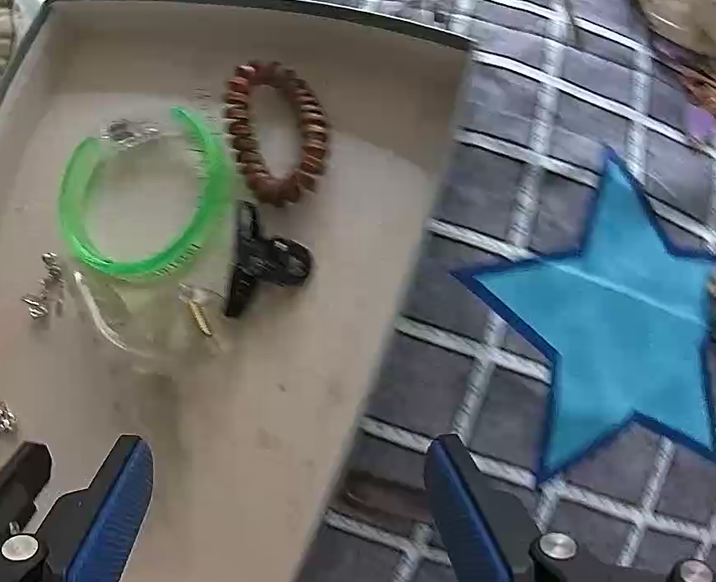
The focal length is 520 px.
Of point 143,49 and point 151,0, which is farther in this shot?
point 143,49

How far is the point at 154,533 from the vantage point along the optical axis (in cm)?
18.9

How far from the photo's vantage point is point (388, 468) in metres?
0.186

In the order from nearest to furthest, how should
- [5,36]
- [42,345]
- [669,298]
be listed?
[669,298] < [42,345] < [5,36]

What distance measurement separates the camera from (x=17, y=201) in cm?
21.7

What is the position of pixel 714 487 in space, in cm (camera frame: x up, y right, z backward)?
(-7.9, 15.6, -16.9)

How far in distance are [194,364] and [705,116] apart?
25.3 centimetres

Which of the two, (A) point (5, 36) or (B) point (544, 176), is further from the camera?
(A) point (5, 36)

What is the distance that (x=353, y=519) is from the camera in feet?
0.606

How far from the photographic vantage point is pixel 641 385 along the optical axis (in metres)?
0.180

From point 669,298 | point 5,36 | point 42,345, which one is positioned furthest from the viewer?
point 5,36

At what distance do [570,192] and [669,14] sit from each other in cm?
11.0

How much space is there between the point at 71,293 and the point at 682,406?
26.7cm

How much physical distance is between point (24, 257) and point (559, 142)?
0.815ft

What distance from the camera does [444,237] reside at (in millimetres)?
196

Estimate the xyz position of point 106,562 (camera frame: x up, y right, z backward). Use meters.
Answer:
(-0.050, -0.045, -0.077)

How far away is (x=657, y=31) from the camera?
19.2 cm

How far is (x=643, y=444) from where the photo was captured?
0.176 m

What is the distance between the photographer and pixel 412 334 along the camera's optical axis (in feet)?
0.630

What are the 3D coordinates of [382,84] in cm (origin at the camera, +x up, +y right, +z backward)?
(8.4, 1.2, -19.8)

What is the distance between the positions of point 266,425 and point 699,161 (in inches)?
8.57

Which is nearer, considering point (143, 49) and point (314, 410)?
point (314, 410)

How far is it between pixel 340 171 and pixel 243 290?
0.199 ft
